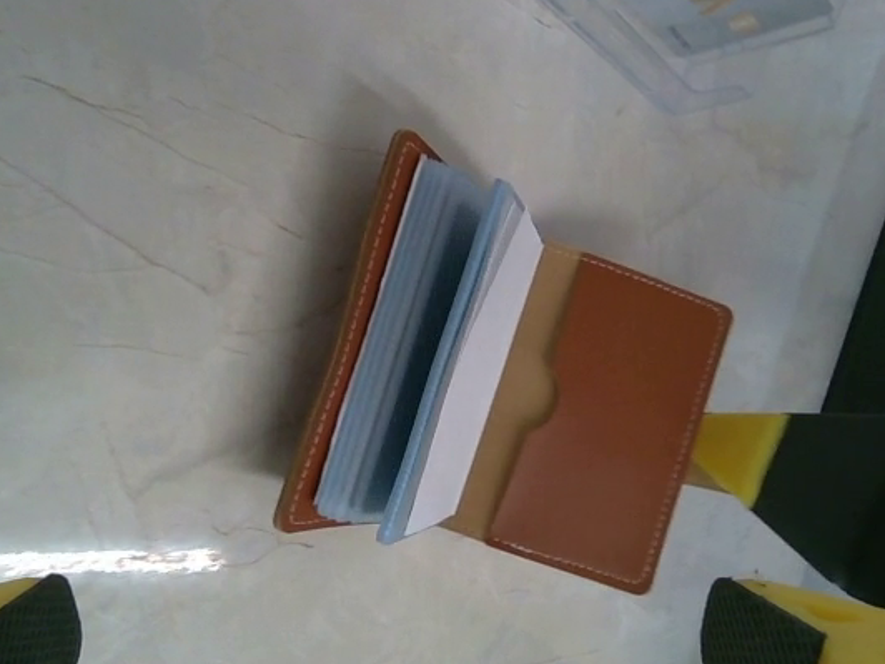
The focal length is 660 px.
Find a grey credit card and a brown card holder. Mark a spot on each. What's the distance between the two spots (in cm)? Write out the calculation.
Grey credit card: pixel (711, 7), depth: about 22.7 cm
Brown card holder: pixel (581, 463), depth: about 21.7 cm
Difference in the image plane: about 16.6 cm
Depth difference = 22.7 - 21.7 = 1.0 cm
Straight-line distance = sqrt(difference in the image plane^2 + depth difference^2) = sqrt(16.6^2 + 1.0^2) = 16.6 cm
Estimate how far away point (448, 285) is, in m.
0.169
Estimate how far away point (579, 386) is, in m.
0.217
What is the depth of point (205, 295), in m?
0.155
